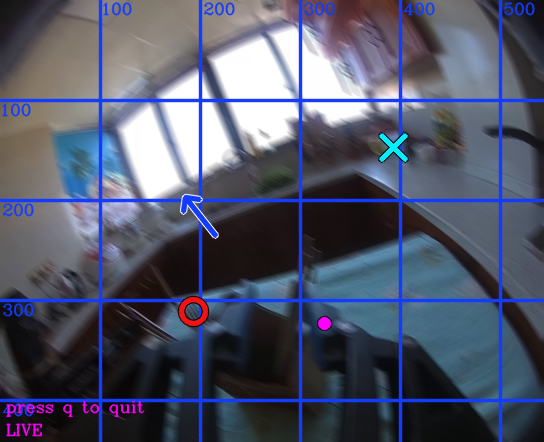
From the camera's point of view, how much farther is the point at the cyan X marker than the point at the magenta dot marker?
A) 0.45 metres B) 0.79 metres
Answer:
B
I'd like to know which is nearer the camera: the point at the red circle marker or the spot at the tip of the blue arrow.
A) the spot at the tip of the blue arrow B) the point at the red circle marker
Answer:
B
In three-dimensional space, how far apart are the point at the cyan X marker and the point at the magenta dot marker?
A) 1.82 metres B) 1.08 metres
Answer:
B
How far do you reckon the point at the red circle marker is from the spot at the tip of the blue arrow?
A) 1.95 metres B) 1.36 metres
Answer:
A
